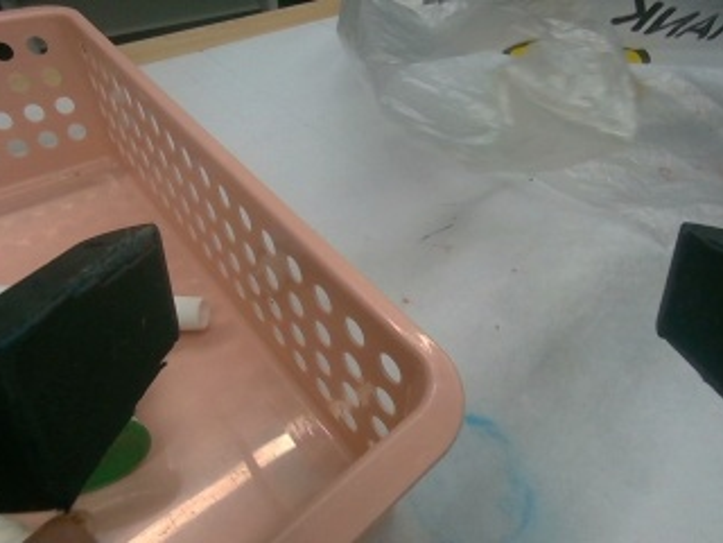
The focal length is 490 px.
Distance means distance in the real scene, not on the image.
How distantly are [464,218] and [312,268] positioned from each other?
0.154 m

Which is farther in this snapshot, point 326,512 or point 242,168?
point 242,168

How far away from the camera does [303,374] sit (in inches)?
7.40

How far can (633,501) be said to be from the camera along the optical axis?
169 mm

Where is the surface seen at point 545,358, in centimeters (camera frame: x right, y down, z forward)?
(8.1, 3.8, 21.0)

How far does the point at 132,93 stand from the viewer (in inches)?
8.61

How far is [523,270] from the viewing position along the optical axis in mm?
247

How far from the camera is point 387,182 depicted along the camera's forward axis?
296 mm

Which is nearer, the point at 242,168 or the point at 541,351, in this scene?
the point at 242,168

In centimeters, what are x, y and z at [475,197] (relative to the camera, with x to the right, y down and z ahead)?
(6.8, -4.3, 28.6)

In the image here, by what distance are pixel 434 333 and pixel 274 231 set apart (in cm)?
9.8

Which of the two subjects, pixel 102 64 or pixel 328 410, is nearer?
pixel 328 410

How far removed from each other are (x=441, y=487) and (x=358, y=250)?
0.125 meters

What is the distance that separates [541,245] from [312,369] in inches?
5.88

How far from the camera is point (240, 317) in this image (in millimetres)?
222

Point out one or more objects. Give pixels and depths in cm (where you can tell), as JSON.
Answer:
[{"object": "faint blue ring", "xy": [491, 476]}, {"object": "basket", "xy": [412, 374], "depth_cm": 11.9}]

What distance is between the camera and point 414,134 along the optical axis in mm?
331

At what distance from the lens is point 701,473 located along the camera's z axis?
0.573 feet
